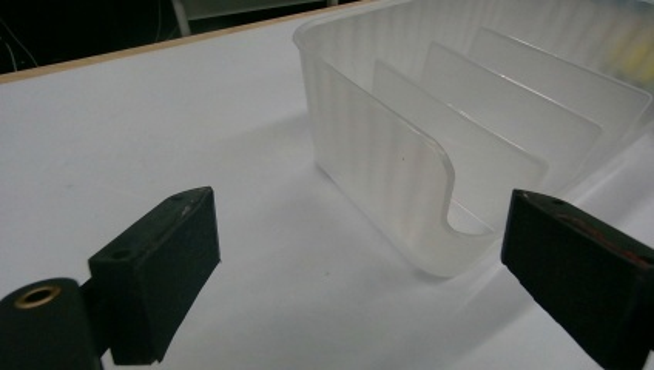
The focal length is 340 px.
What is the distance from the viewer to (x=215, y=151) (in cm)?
25.3

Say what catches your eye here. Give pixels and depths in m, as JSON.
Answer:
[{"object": "bin", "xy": [401, 164], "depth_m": 0.146}, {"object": "bare white sheet", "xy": [156, 139], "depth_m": 0.262}]

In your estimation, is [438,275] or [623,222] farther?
[623,222]

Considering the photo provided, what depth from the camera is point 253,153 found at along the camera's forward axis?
0.829 ft

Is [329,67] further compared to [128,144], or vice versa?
[128,144]

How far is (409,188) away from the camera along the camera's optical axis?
0.492 ft

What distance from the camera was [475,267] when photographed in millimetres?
189

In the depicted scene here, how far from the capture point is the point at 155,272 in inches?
2.54

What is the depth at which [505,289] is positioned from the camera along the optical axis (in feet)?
0.59

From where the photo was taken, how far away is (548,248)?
80 mm

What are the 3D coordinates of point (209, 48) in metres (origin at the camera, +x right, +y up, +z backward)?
(-0.132, 0.153, -0.373)

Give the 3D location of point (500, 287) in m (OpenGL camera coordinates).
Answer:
(0.094, -0.056, -0.181)

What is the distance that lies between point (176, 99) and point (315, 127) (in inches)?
6.40

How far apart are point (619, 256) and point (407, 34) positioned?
0.22 m

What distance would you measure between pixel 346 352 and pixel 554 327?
0.348 feet

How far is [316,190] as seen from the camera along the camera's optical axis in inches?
8.99

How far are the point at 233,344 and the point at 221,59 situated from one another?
0.968 feet

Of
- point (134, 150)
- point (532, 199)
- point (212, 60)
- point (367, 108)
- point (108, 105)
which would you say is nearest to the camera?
point (532, 199)
